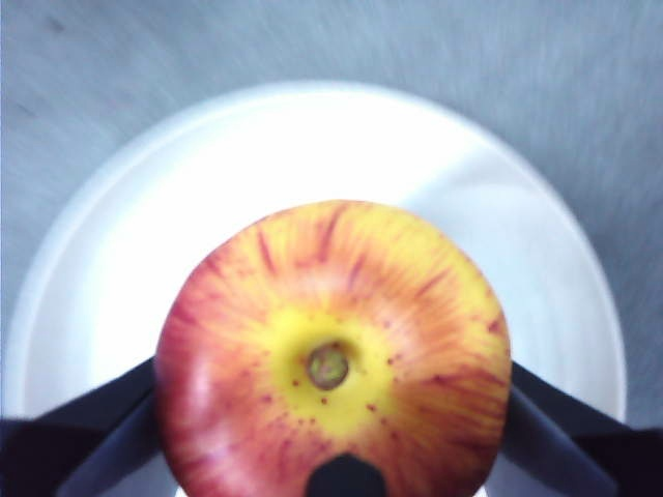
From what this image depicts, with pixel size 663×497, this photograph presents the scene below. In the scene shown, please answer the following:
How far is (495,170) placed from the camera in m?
0.174

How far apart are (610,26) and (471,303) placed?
177 millimetres

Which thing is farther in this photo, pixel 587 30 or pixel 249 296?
pixel 587 30

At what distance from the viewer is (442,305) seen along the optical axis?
87 millimetres

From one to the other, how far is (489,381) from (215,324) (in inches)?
2.04

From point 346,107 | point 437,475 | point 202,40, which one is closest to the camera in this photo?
point 437,475

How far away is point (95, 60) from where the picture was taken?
19.1cm

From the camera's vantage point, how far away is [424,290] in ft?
0.287

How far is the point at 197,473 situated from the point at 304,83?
15.3 cm

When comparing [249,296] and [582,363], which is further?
[582,363]

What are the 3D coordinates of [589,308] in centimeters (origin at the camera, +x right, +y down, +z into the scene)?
(9.6, 2.3, 18.0)

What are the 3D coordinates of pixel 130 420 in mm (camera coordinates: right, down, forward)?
(-41, 34, 93)

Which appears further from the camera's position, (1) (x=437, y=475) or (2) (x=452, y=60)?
(2) (x=452, y=60)

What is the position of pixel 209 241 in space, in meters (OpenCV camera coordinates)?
(-0.051, -0.002, 0.183)

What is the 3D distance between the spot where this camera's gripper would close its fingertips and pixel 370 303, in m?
0.050

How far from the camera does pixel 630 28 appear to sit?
7.84 inches

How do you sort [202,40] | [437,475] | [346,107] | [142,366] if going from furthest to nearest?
[202,40] > [346,107] > [142,366] > [437,475]

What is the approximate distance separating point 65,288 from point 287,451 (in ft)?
0.448

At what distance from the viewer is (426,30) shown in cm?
19.6

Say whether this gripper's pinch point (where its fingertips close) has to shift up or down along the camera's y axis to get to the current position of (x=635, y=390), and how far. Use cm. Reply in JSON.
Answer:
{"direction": "down", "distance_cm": 3.0}

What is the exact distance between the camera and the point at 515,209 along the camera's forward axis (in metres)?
0.177

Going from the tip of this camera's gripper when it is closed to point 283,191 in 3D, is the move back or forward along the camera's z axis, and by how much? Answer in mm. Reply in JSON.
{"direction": "forward", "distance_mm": 53}

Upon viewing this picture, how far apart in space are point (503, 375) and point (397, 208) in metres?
0.039

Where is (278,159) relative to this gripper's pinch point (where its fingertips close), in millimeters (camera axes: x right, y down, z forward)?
(-24, -61, 51)

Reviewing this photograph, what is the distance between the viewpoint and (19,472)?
70 mm

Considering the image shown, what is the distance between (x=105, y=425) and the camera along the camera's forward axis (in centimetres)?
9.1

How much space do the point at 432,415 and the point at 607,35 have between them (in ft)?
0.632
